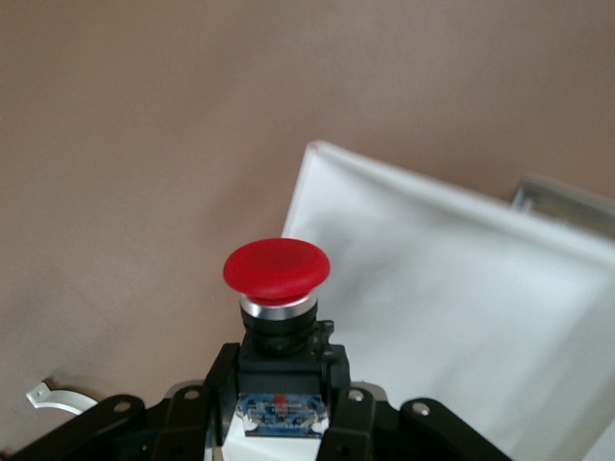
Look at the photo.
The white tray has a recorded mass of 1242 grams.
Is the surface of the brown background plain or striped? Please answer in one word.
Plain
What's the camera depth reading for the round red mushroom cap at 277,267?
13.2 cm
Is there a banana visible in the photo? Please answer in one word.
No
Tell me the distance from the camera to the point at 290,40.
33.6 cm
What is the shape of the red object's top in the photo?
The top of the red object is rounded, like a shallow dome.
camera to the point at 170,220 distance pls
41.1 cm
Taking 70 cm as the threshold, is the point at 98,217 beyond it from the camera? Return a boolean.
False
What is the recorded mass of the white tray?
The recorded mass of the white tray is 1242 grams.
